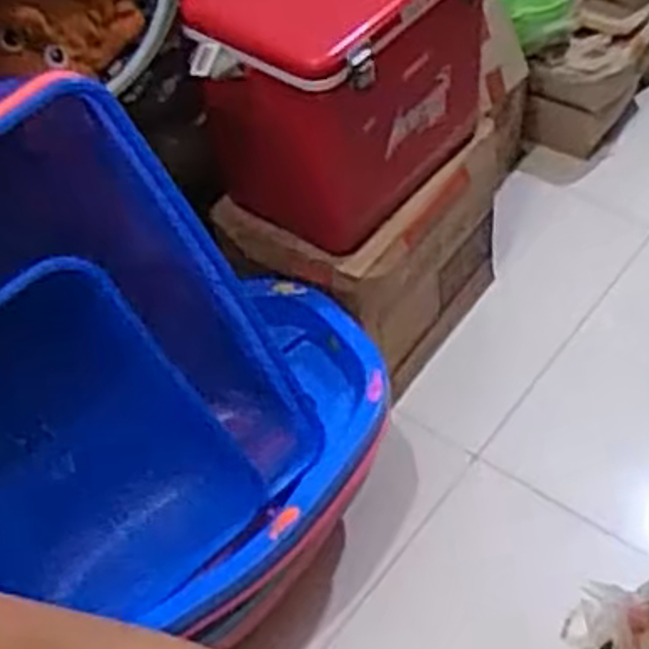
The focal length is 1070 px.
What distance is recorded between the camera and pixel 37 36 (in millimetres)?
1234

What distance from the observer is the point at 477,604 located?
1.519 metres

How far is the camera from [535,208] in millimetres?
2092

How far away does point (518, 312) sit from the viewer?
82.98 inches

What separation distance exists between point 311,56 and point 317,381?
1.462 ft

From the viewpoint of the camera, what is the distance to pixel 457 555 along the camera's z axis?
157.7cm

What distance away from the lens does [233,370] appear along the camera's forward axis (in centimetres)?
140.7

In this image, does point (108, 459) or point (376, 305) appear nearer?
point (108, 459)

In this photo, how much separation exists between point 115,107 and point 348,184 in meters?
0.484

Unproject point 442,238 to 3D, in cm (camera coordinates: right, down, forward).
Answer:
(18.0, -13.1, 162.0)

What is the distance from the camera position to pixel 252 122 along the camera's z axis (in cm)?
141.2

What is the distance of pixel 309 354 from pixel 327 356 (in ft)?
0.086

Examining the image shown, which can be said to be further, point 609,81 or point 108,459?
point 609,81

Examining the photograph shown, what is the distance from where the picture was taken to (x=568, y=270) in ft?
6.710

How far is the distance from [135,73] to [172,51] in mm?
81

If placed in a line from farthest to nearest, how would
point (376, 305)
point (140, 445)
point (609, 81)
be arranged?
point (609, 81) → point (376, 305) → point (140, 445)

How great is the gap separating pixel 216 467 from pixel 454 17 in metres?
0.667

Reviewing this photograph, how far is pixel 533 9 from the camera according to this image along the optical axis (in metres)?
1.913

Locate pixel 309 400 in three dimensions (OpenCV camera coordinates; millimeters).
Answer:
(-17, 101, 1451)

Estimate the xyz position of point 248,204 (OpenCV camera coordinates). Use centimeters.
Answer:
(-10.7, -17.5, 158.6)

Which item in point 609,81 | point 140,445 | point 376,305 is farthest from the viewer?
point 609,81

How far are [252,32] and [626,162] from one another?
102.3cm
